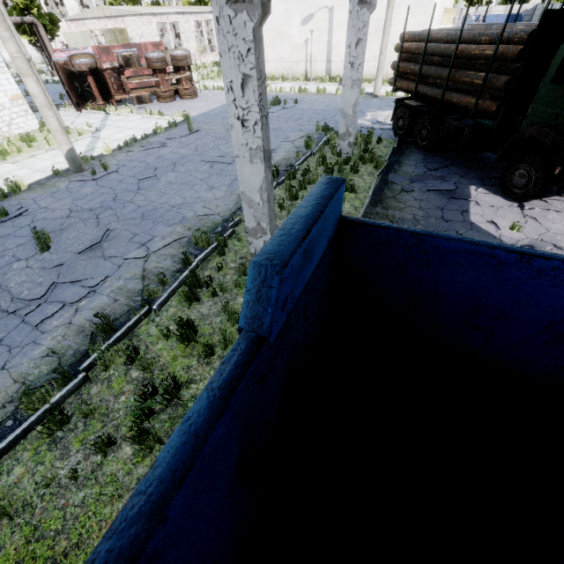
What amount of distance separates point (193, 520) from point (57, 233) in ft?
30.6

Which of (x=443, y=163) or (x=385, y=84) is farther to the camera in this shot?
(x=385, y=84)

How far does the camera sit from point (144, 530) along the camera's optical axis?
0.91m

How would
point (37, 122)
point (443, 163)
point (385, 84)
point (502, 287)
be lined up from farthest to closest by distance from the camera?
point (385, 84)
point (37, 122)
point (443, 163)
point (502, 287)

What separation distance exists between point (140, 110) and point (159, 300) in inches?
753

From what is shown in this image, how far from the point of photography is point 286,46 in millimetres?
23594

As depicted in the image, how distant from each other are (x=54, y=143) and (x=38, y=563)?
16724mm

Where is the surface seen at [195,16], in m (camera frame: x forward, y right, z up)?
(32.75, -10.08, 30.86)

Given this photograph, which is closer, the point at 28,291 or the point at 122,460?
the point at 122,460

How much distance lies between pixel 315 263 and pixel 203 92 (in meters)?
26.3

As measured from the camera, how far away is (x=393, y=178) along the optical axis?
9438 mm

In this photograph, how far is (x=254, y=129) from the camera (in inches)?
184

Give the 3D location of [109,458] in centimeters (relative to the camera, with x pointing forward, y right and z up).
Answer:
(374, -229, -234)

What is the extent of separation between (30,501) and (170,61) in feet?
81.9

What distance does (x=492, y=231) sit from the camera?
7086 millimetres

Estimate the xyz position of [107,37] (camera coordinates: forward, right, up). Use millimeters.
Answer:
(28422, -17630, 24647)

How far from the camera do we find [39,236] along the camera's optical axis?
7.67 metres

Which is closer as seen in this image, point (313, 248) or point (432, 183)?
point (313, 248)

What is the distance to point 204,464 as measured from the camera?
3.74ft

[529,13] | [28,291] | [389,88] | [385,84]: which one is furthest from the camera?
[529,13]

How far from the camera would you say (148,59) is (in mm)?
18406

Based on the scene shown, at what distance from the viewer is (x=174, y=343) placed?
5043 mm

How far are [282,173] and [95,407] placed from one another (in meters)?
8.91
